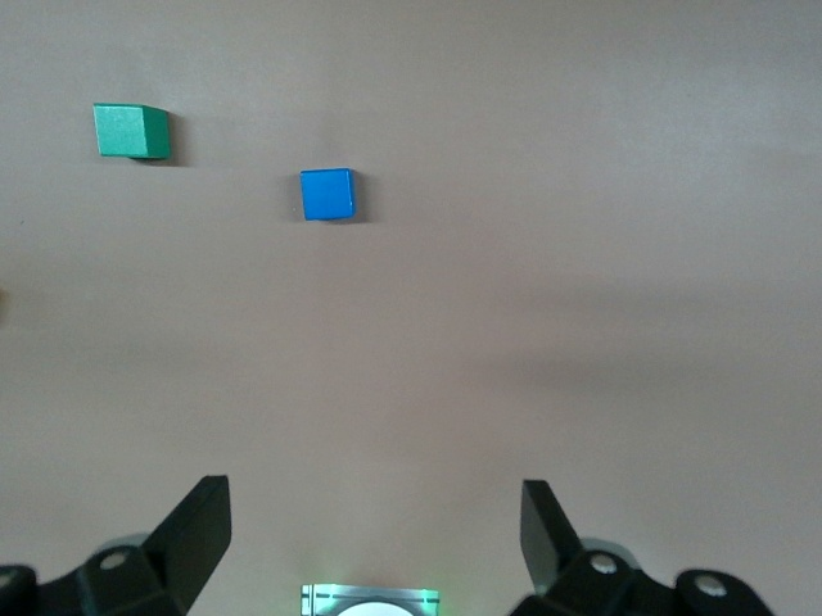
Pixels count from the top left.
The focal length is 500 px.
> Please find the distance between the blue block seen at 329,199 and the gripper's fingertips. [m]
Approximately 0.401 m.
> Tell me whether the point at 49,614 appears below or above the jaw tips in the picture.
Below.
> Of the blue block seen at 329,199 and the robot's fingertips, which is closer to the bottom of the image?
The robot's fingertips.
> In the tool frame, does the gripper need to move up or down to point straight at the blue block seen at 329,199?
Up.
